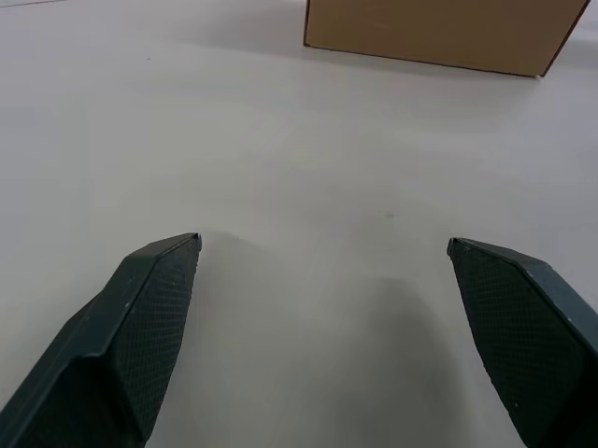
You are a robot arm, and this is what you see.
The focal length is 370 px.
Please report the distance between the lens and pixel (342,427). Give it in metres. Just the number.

0.081

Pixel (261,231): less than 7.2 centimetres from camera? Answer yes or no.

no

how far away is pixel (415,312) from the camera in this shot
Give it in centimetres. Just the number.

10.1

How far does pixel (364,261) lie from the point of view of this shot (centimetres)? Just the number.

11.3

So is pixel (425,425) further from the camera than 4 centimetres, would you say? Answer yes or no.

yes

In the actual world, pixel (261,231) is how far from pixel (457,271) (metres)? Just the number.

0.059

